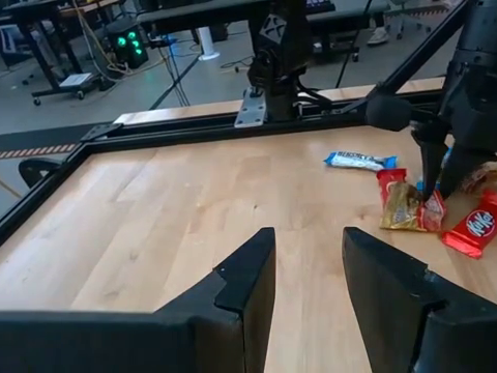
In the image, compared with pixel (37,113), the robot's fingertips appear lower.
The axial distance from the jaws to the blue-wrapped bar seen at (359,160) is 347 mm.
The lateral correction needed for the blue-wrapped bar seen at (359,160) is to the right.
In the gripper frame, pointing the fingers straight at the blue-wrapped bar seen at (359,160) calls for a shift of 99 mm right and 63 mm down.
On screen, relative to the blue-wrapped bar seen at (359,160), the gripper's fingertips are lower.
